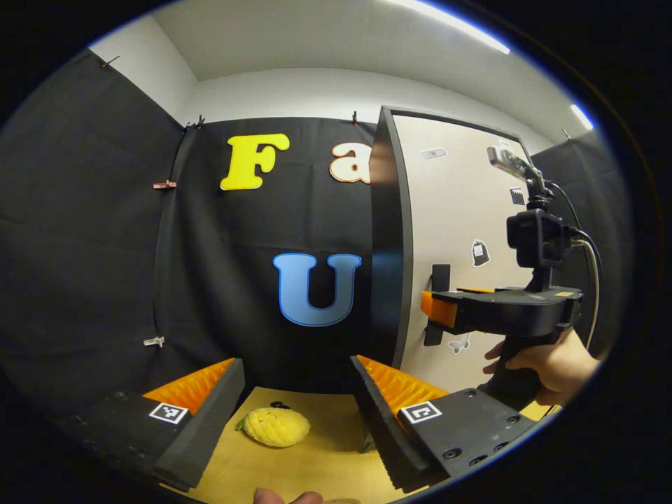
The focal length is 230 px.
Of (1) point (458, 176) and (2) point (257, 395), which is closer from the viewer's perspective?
(1) point (458, 176)

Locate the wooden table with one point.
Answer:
(332, 462)

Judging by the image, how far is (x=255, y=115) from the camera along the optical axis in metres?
0.926

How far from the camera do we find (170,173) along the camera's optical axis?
0.753m

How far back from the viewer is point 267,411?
0.468 metres

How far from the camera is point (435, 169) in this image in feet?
1.200

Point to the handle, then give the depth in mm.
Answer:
[439,280], 330 mm

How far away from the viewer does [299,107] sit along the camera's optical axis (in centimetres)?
96.0

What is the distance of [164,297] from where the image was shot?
26.62 inches

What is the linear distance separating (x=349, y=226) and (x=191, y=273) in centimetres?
65.4

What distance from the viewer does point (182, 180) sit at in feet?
2.516

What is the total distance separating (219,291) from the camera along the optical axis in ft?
2.459

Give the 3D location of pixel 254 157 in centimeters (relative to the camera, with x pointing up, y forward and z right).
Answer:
(46.1, 83.0, -33.0)

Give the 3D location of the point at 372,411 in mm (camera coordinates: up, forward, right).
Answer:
(-88, 83, 23)

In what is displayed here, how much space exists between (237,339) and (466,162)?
0.952 meters

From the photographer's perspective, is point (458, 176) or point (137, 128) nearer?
point (458, 176)

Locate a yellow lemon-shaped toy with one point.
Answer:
(274, 427)

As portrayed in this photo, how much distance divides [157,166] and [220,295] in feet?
2.278

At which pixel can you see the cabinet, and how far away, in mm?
[384, 230], 499 mm

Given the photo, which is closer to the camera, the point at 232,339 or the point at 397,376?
the point at 397,376

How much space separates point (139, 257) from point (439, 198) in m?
0.940
